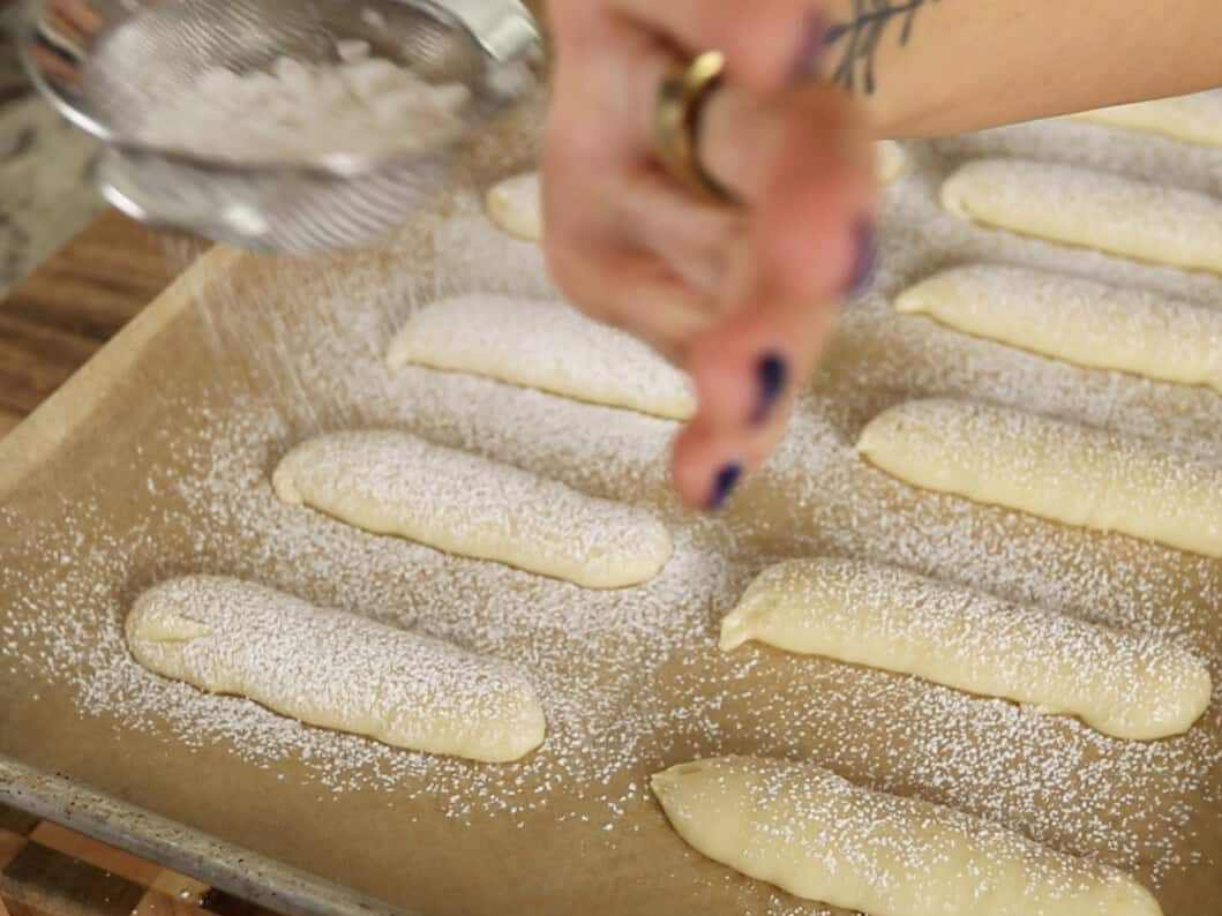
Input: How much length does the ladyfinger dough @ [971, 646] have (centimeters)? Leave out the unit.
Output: 10.6
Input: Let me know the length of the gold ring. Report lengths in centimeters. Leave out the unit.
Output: 1.9
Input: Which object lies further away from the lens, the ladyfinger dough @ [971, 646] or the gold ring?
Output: ladyfinger dough
